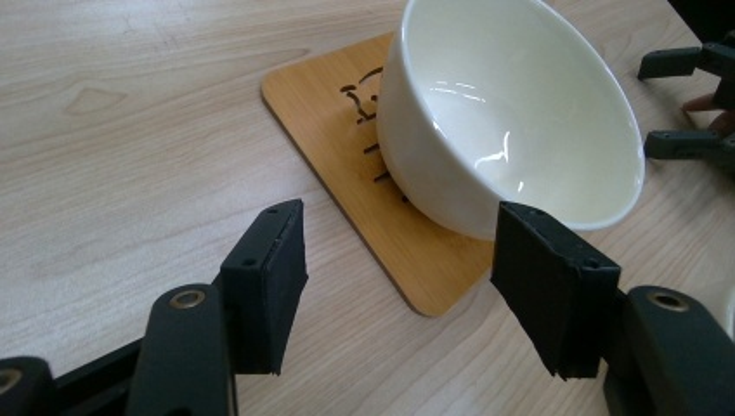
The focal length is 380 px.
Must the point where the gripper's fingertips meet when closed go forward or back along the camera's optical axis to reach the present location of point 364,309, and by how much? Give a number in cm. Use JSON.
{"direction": "forward", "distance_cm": 4.6}

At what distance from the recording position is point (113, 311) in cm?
12.6

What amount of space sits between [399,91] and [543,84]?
0.105m

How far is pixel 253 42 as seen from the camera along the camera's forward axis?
0.189 meters

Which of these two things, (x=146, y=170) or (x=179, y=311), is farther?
(x=146, y=170)

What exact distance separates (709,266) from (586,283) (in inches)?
11.77

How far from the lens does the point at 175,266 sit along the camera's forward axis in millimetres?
138

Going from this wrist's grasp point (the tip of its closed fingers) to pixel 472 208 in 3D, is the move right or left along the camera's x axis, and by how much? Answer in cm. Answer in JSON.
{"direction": "right", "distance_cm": 2.7}

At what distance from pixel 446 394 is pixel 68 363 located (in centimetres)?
13.8

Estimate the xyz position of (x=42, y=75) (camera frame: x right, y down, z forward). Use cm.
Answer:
(-12.5, -5.1, 14.4)

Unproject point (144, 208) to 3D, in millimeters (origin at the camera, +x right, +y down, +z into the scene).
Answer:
(-84, 0, 141)

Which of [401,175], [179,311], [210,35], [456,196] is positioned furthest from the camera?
[210,35]

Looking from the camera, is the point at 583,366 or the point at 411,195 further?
the point at 411,195

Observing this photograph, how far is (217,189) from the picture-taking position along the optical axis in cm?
15.4

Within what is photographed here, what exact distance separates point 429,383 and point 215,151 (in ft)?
0.439

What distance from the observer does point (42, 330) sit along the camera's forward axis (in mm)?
117

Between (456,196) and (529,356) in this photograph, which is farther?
(529,356)

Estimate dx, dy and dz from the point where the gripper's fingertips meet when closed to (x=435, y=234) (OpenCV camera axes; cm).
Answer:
(2.4, 0.6, 7.1)

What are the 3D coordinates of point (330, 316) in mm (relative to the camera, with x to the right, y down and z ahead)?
(-15, 44, 153)

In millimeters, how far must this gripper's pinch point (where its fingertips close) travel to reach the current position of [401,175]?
49

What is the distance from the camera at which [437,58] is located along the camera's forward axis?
193mm

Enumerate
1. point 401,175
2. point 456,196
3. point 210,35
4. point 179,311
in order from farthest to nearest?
point 210,35 > point 401,175 > point 456,196 > point 179,311

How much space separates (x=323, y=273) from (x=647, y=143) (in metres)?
0.277

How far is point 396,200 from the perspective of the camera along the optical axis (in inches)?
7.22

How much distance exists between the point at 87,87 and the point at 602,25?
41.6cm

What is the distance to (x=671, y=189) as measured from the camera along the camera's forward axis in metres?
0.295

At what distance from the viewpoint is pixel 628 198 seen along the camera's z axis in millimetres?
155
